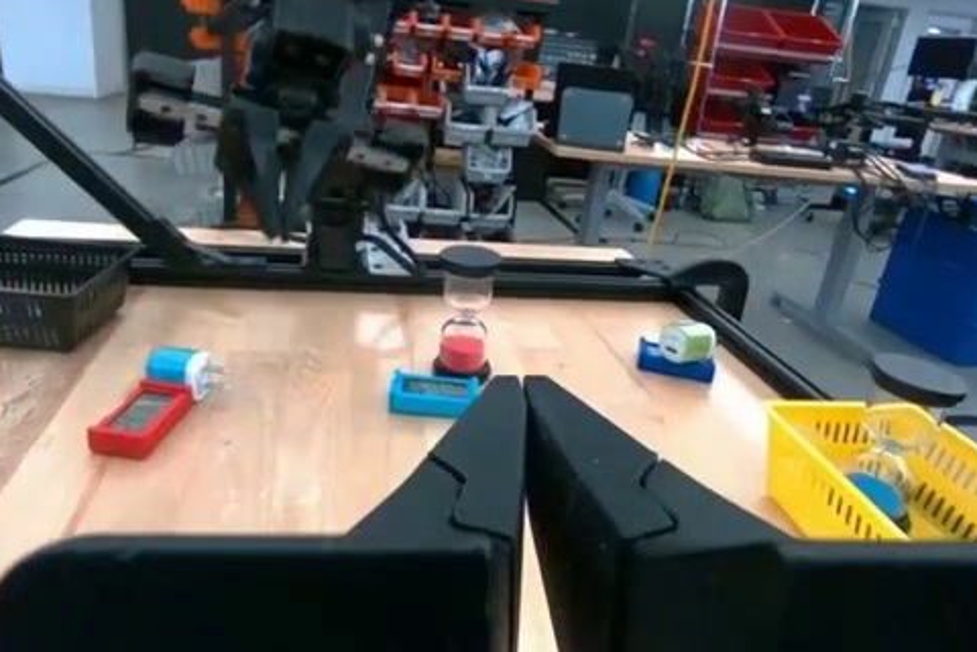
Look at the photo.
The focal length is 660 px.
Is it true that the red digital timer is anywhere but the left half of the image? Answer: no
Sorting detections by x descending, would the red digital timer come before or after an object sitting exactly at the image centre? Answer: after
